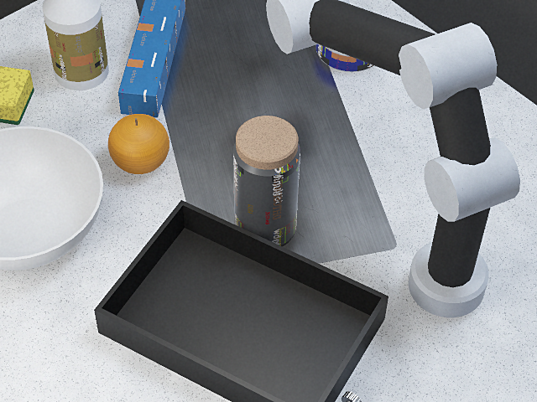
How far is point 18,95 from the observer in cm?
135.4

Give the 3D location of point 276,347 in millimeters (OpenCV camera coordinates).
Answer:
(8, 149, 1183)

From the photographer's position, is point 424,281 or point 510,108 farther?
point 510,108

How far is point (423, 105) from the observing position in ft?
3.47

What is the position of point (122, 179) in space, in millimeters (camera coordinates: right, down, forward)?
(-165, -24, 1322)

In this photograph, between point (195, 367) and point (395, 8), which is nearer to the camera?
point (195, 367)

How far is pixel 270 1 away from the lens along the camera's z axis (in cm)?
116.8

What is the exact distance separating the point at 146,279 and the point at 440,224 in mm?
319

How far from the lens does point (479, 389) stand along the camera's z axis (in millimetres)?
1159

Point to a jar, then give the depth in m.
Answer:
(267, 178), 1.159 m

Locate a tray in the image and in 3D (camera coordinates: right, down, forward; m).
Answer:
[240, 312], at (-0.029, 0.116, 1.209)

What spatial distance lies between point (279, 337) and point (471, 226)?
230 millimetres

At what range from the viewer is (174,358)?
114.5 centimetres

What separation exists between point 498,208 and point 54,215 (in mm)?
493

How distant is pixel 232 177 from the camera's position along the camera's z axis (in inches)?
52.17

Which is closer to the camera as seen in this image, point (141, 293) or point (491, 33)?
point (141, 293)

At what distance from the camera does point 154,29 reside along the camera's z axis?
142.0 cm

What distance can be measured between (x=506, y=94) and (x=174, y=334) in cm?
51.8

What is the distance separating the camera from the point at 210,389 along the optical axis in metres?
1.15
